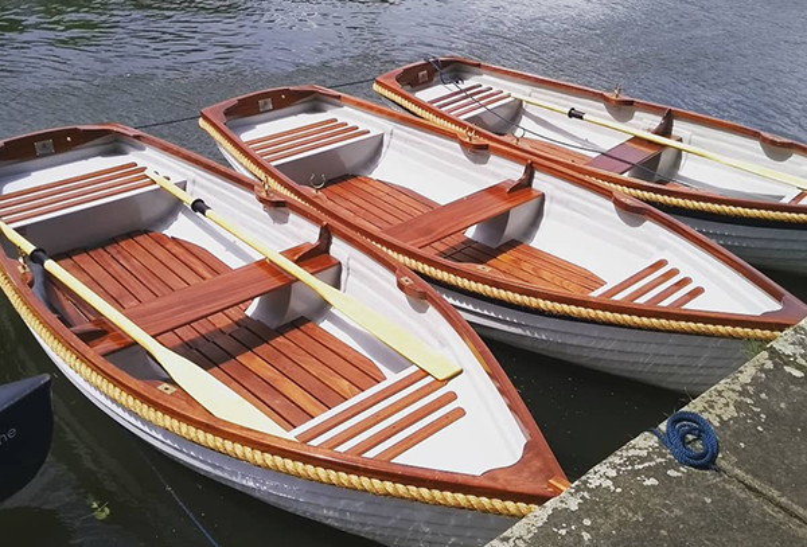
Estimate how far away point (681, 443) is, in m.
2.975
